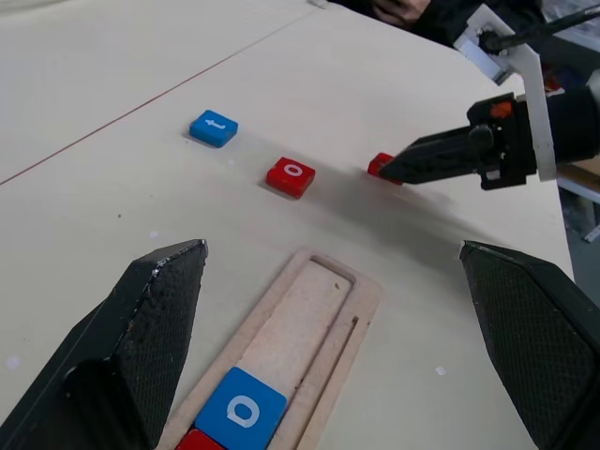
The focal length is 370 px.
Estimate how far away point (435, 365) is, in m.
0.20
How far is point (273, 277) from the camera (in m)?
0.21
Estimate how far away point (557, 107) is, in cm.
22.7
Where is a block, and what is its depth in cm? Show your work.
Location: (240, 416)
Opposite edges: (212, 394), (273, 433)
Apparent size = √((273 − 212)² + (433 − 394)²) = 72 px
Physical size ≈ 3.1 cm
Depth = focal length × physical size ÷ apparent size = 370 × 3.1 ÷ 72 = 15.9 cm
